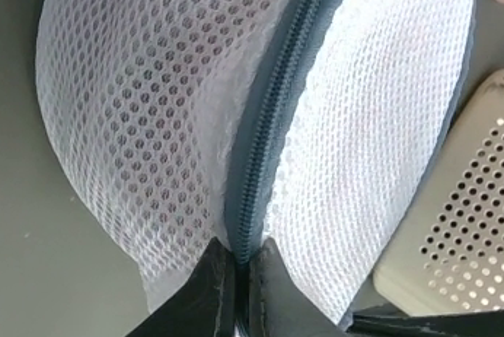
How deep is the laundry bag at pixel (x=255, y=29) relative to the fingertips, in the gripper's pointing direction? Still 3.3 cm.
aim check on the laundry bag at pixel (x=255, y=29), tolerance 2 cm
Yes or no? no
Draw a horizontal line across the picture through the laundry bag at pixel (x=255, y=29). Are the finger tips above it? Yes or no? No.
